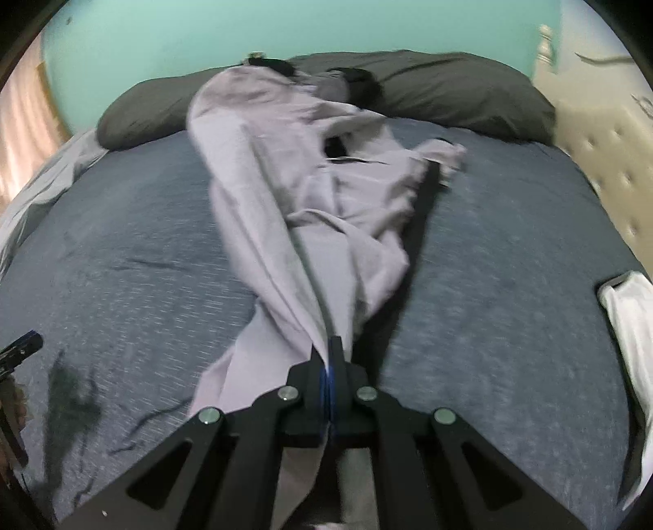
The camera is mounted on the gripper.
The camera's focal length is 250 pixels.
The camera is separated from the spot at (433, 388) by 21.3 cm.
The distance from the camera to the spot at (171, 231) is 36.0 cm.
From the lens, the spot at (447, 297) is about 27.1 cm away.
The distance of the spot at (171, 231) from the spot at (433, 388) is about 43.7 cm.
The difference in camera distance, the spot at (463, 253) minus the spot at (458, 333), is 6.5 cm.
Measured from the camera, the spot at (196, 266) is 31.3 cm away.
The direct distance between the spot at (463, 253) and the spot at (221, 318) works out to 32.1 cm.
